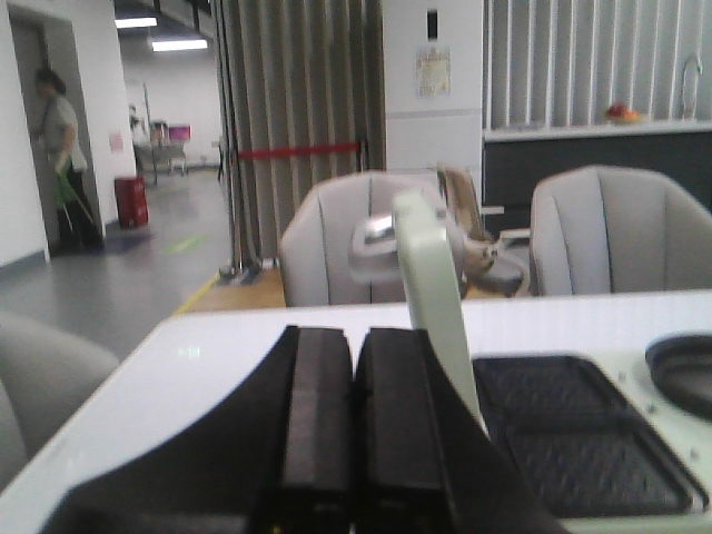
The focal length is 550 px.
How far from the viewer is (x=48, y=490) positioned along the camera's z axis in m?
0.503

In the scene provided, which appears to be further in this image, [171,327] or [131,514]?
[171,327]

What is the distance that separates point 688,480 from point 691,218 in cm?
99.4

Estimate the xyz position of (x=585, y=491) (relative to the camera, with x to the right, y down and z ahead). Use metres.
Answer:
(0.161, 0.173, 0.389)

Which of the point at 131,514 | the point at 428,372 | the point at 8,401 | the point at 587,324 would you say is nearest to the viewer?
the point at 131,514

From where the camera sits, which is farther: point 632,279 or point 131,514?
point 632,279

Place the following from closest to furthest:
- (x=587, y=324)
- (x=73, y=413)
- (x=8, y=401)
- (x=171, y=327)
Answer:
(x=8, y=401), (x=73, y=413), (x=587, y=324), (x=171, y=327)

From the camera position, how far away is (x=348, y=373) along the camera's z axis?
10.0 cm

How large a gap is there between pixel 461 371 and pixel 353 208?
1.002m

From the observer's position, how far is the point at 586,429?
46.1 centimetres

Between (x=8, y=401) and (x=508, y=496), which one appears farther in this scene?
(x=8, y=401)

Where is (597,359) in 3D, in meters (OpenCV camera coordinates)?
(0.255, 0.122, 0.583)

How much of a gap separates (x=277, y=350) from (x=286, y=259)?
3.931 ft

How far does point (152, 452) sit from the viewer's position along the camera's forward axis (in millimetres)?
70

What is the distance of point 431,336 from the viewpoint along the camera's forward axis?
1.104 feet

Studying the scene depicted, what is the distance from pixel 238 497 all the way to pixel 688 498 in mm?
409

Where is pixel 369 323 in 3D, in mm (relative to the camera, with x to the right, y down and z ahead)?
(21, 124, 861)

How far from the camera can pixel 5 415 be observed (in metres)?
0.627

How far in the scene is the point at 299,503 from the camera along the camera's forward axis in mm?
72

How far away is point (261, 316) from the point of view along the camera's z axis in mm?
914

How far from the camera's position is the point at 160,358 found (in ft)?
2.544

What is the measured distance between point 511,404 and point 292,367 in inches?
17.82

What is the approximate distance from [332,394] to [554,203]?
1.250 meters
